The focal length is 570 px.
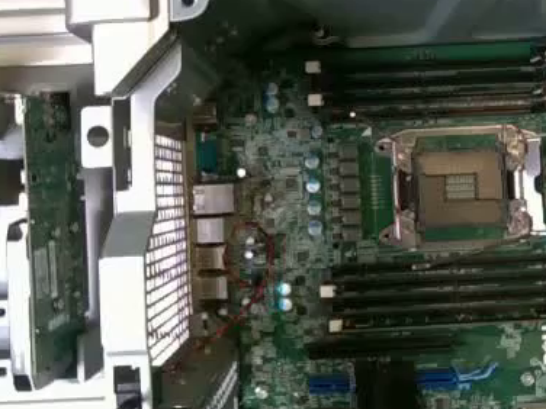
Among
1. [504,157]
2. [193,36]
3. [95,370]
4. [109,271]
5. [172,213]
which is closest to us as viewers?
[109,271]

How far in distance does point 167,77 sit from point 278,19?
0.246ft

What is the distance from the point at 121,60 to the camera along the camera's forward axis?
0.718ft

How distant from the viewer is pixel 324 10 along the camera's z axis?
264mm

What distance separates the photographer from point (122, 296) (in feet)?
0.711

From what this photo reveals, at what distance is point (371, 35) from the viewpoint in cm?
33.4

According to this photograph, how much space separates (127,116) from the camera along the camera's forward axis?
23.2 cm

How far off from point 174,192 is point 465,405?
220 mm

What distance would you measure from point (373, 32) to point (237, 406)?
0.237 metres

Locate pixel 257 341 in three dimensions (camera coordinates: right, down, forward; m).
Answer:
(-0.009, 0.085, 0.367)

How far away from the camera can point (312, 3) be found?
24.9 cm

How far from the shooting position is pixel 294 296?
14.26 inches

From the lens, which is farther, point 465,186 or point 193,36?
point 465,186

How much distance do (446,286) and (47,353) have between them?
232 millimetres

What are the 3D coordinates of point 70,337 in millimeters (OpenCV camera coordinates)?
(-119, 78, 357)

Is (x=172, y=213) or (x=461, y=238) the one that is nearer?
(x=172, y=213)

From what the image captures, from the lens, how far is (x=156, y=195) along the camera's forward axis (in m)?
0.232

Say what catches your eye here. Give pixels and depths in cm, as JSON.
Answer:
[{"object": "motherboard", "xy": [289, 167], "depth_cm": 36.1}, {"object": "CPU socket", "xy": [462, 184], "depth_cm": 34.8}]
